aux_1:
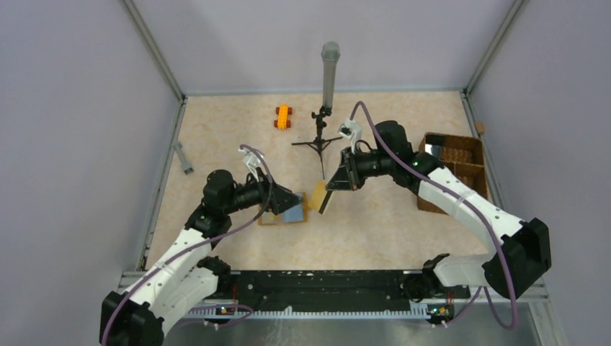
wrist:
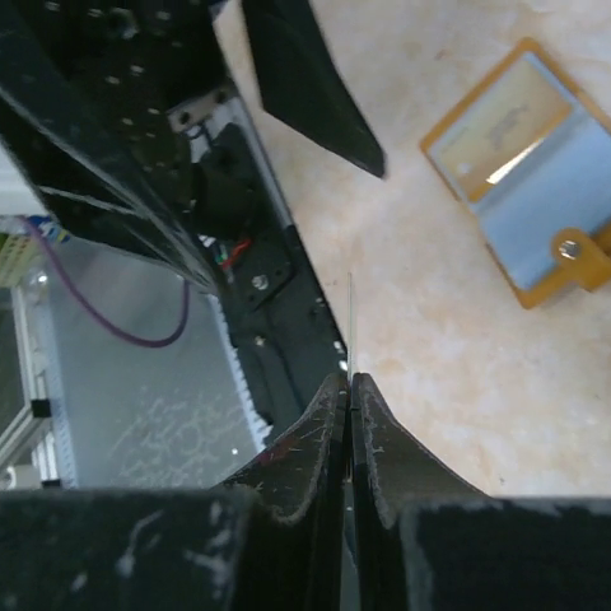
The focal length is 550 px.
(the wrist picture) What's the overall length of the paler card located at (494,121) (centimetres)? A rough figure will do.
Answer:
approx. 9 centimetres
